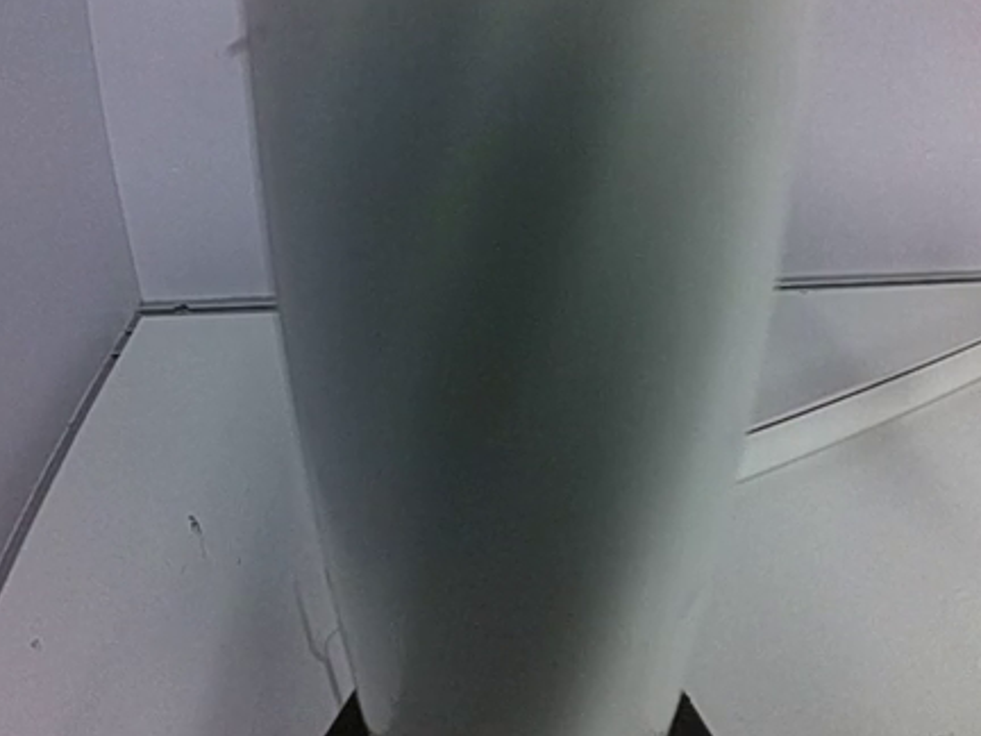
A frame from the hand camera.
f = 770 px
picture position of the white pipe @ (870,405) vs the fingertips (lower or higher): higher
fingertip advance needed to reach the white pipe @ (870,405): 27.5 cm
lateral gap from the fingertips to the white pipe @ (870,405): 19.3 cm to the right
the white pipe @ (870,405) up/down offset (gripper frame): 14.5 cm down
